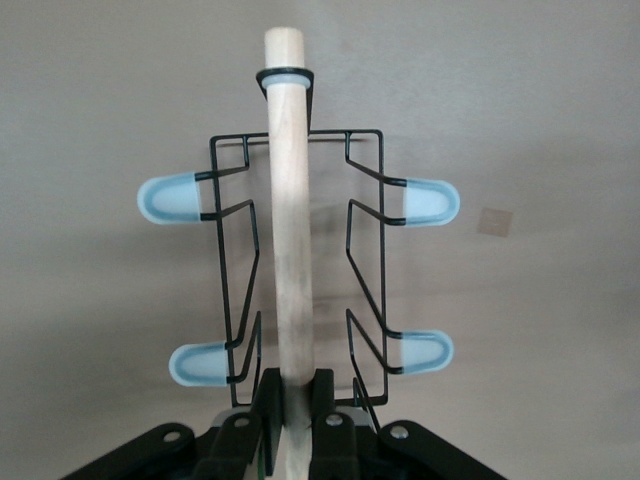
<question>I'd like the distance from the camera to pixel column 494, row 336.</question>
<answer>37.3 cm</answer>
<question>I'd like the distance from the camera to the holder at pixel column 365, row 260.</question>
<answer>35.2 cm</answer>
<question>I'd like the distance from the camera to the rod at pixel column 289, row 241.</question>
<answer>13.6 cm</answer>
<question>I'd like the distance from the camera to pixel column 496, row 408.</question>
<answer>38.9 cm</answer>
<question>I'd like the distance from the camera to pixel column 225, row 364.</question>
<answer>16.8 cm</answer>
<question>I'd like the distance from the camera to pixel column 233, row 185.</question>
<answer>33.3 cm</answer>
